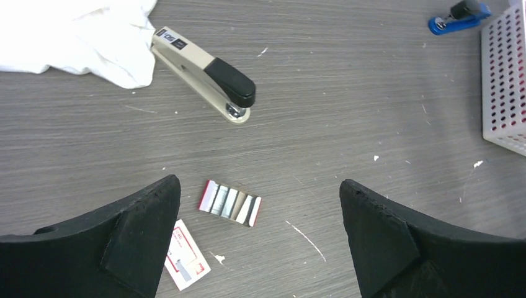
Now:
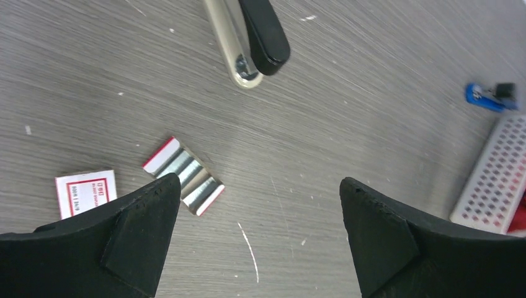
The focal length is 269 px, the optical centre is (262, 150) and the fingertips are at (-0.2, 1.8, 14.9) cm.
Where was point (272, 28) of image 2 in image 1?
[234, 76]
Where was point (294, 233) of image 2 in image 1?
[335, 210]
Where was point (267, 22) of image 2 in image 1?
[229, 74]
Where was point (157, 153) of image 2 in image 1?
[203, 195]
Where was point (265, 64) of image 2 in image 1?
[242, 101]
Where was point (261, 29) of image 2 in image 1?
[227, 81]
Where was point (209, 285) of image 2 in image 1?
[288, 277]
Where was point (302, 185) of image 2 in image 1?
[322, 171]
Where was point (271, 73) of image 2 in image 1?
[252, 104]
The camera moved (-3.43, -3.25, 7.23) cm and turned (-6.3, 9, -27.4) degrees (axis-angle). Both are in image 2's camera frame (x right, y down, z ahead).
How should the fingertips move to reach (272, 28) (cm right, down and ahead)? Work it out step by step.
In image 1: (234, 76)
Lens distortion: small
Without the rotation = (234, 76) rotated by (6.3, -9, 27.4) degrees = (237, 27)
Shift in x = 237 - 272 = -35 px
Pixels from centre = 237 - 262 = -25 px
Depth = (focal length · move right - pixels from centre · move ahead) / shift = (269 · (-3.43) - (-25) · 7.23) / (-35) = (-922.67 - (-180.75)) / (-35) = -741.92 / (-35) = 21.2 cm
Right of the camera = (x - centre x) · depth / focal length = (272 - 262) · 21.2 / 269 = 0.8 cm
Down from the camera = (y - centre y) · depth / focal length = (28 - 150) · 21.2 / 269 = -9.6 cm
From the fingertips = (right, down, depth) - fingertips = (0.8, -9.6, 21.2) - (-0.2, 1.8, 14.9) = (1.0, -11.4, 6.3) cm
Is that point where the fingertips would close? no
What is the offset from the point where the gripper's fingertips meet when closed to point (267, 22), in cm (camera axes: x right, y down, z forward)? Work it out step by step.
In image 1: (229, 74)
Lens distortion: small
Without the rotation = (229, 74) rotated by (6.3, -9, 27.4) degrees = (233, 22)
Shift in x = 233 - 267 = -34 px
Pixels from centre = 233 - 262 = -29 px
Depth = (focal length · move right - pixels from centre · move ahead) / shift = (269 · (-3.43) - (-29) · 7.23) / (-34) = (-922.67 - (-209.67)) / (-34) = -713 / (-34) = 21.0 cm
Right of the camera = (x - centre x) · depth / focal length = (267 - 262) · 21.0 / 269 = 0.4 cm
Down from the camera = (y - centre y) · depth / focal length = (22 - 150) · 21.0 / 269 = -10.0 cm
From the fingertips = (right, down, depth) - fingertips = (0.4, -10.0, 21.0) - (-0.2, 1.8, 14.9) = (0.6, -11.8, 6.1) cm
Is that point where the fingertips would close? no
